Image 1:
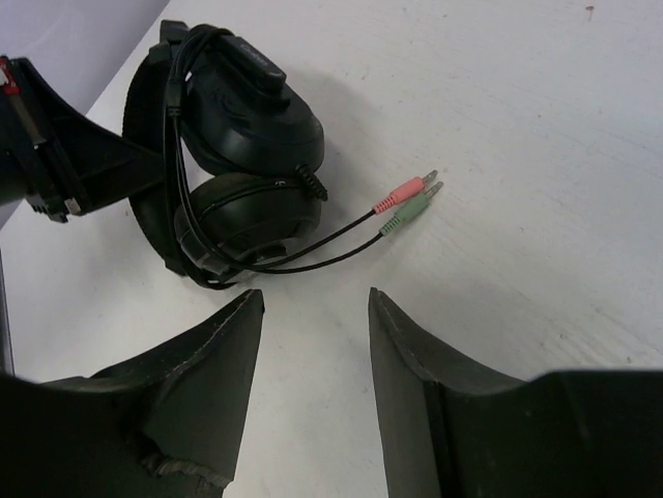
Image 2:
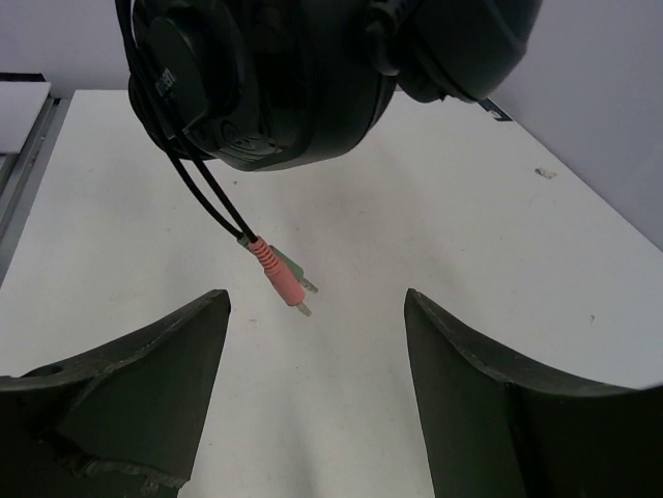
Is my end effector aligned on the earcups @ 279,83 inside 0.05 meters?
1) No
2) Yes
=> 1) No
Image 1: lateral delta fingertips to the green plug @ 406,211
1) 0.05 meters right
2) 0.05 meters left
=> 1) 0.05 meters right
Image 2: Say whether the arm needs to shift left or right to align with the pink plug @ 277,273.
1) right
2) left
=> 2) left
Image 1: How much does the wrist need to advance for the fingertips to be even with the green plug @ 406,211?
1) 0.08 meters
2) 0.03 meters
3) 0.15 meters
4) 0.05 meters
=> 1) 0.08 meters
